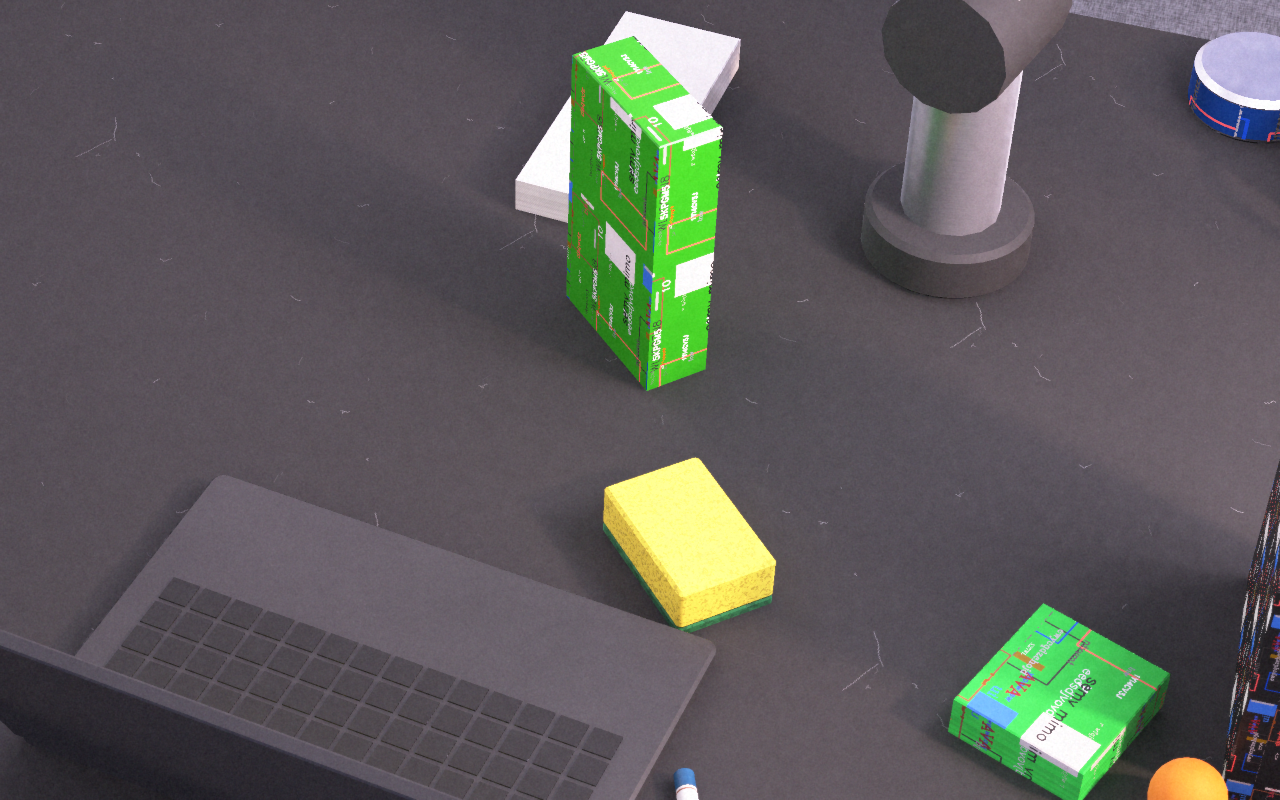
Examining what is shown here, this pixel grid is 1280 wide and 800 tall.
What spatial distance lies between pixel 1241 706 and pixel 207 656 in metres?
0.530

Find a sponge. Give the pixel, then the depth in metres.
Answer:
[688, 546], 1.475 metres

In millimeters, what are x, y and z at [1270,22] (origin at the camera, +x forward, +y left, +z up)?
(3498, -803, 481)

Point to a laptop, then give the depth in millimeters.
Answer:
(351, 670), 1430 millimeters

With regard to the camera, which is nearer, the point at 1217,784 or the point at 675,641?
the point at 1217,784

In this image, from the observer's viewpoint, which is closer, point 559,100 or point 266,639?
point 266,639

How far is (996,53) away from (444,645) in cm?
45.8

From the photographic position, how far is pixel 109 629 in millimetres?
1445

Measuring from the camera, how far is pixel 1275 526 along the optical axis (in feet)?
4.572

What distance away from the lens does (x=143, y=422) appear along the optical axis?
1.578 metres

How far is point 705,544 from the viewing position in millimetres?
1476

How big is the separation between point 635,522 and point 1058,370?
1.006 ft

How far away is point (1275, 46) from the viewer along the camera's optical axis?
6.009 feet

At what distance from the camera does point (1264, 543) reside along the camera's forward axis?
1.445 metres

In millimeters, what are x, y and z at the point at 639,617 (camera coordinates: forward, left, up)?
(1465, 0, -116)

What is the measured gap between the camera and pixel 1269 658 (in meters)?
1.331

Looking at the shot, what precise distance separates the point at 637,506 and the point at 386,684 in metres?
0.174

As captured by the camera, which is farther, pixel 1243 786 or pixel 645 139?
pixel 645 139

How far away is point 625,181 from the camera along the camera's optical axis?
154.2 cm
